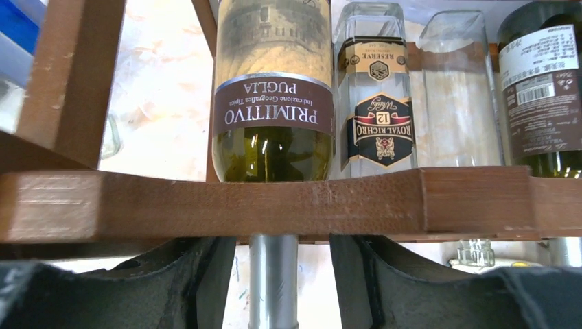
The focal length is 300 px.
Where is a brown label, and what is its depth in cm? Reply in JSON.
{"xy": [263, 101], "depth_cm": 15.1}
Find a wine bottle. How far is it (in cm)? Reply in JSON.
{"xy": [540, 30], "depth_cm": 29.4}
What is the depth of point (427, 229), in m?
0.066
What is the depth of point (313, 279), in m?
0.307
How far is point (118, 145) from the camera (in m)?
0.338
